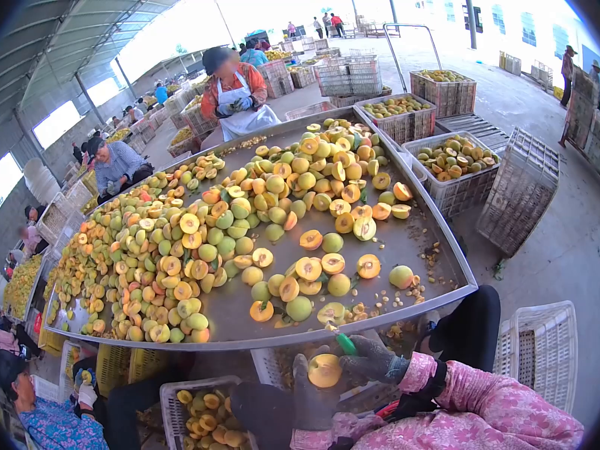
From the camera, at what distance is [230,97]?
130.4cm

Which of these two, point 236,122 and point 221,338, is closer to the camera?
point 221,338

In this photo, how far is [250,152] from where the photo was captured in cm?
119.9

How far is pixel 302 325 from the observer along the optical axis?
1.747ft

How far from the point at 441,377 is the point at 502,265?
0.94 meters

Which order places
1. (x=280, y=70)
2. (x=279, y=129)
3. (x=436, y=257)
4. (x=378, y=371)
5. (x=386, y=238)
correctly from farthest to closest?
(x=280, y=70), (x=279, y=129), (x=386, y=238), (x=436, y=257), (x=378, y=371)

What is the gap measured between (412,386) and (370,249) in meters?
0.39

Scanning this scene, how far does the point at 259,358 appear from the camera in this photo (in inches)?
23.80

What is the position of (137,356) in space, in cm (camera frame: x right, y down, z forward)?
(-70.5, 56.4, 69.0)

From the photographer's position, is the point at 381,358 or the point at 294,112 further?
the point at 294,112

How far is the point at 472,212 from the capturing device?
0.98 metres

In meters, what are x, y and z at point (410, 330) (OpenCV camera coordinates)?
(0.439, 0.413, 0.767)

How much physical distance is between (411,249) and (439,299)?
0.605 ft

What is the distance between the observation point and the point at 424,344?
62.1cm

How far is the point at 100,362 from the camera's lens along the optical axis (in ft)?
2.20

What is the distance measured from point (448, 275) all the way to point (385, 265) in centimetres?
17.9

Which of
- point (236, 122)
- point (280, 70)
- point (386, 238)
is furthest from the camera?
point (280, 70)

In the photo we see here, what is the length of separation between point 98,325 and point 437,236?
1.29 meters

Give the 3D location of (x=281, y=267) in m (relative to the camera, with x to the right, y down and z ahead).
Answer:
(-0.054, 0.126, 0.687)

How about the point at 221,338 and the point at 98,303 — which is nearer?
the point at 221,338

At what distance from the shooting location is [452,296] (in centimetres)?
42.6

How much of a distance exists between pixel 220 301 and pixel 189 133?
2040 millimetres

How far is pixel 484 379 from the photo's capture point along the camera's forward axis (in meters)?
0.22
